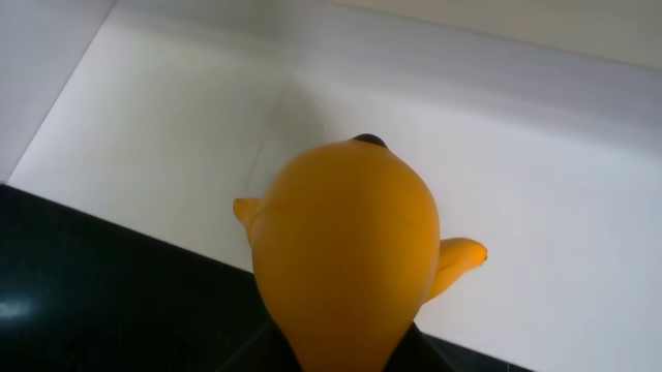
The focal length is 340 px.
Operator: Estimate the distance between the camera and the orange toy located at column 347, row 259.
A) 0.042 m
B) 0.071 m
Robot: B
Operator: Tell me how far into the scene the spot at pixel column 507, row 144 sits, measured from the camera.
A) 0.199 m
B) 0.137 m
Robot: A
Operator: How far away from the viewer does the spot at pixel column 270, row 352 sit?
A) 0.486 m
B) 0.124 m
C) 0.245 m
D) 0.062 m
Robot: D
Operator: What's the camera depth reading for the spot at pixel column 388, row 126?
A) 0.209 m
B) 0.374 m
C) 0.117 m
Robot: A
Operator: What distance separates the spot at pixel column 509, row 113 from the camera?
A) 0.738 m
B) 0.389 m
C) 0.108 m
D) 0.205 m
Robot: D
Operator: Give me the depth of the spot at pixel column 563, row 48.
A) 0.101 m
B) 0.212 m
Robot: B
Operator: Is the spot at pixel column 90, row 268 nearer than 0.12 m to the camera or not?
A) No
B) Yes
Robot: A
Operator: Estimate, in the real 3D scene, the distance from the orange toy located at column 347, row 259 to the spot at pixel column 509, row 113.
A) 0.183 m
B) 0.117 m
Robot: A
